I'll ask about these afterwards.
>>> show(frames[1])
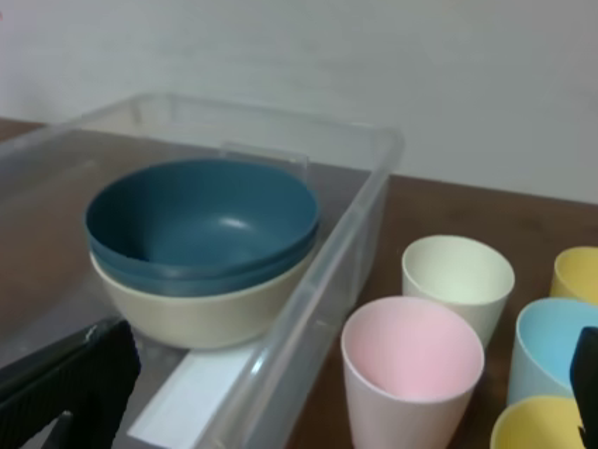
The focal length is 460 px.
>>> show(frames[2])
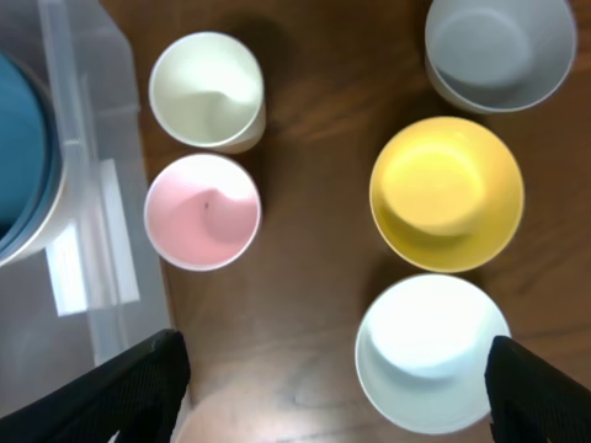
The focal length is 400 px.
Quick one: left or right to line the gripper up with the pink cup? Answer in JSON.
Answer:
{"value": "left"}
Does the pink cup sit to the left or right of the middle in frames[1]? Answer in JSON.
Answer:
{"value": "right"}
